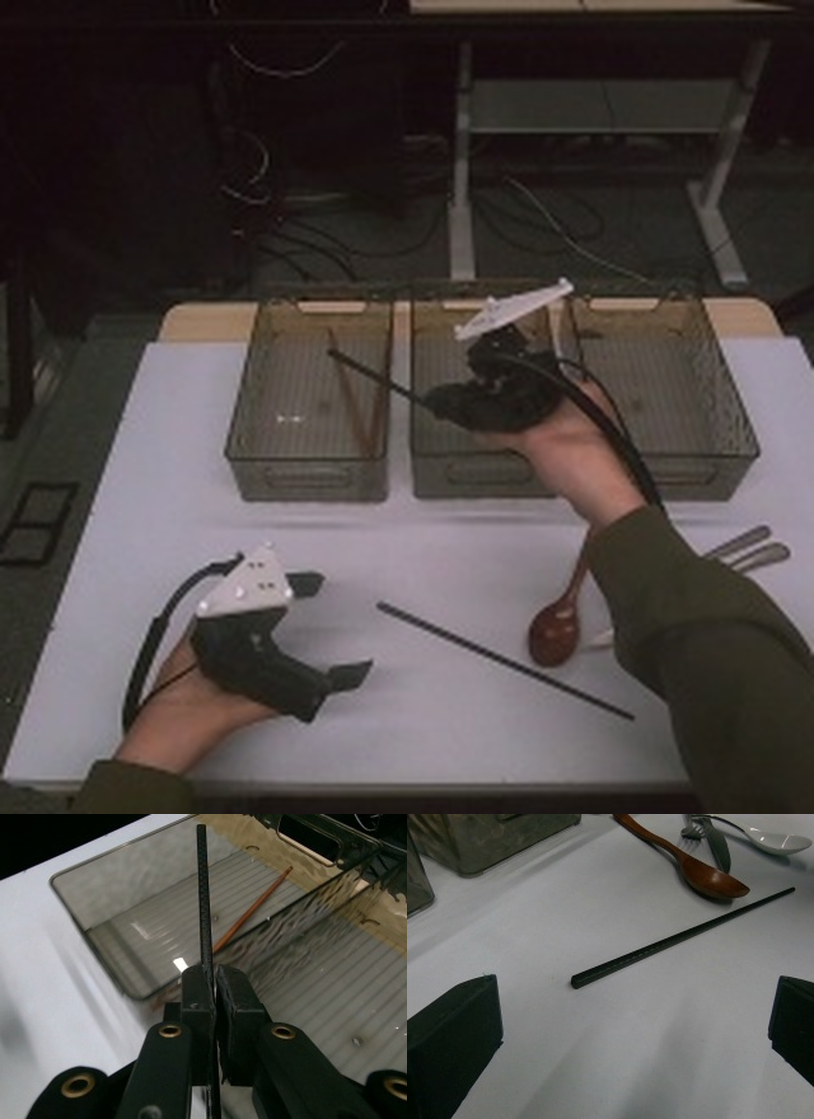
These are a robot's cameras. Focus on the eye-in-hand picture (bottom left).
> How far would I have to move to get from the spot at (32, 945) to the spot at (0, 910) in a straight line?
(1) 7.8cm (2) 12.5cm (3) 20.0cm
1
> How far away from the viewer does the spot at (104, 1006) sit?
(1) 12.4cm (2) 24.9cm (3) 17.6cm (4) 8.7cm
2
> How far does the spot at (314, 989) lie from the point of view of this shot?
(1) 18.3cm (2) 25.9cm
2
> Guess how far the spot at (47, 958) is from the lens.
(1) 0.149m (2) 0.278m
2
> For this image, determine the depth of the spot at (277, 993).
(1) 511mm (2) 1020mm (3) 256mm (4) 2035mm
3
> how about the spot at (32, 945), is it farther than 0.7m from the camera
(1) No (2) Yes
1
